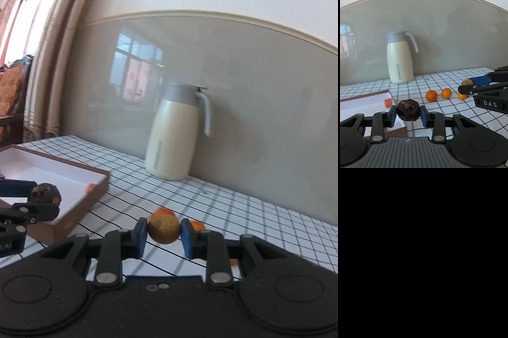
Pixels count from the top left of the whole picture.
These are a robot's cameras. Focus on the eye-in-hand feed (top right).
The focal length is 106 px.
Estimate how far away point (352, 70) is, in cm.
64.1
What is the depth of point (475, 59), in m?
0.657
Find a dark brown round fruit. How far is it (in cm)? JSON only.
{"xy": [408, 110], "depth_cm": 14.2}
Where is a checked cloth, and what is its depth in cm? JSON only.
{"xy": [450, 112], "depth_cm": 29.5}
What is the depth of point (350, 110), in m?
0.348
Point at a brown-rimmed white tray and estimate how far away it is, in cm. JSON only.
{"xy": [342, 109], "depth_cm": 34.6}
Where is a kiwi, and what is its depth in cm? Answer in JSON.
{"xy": [466, 82], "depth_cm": 18.9}
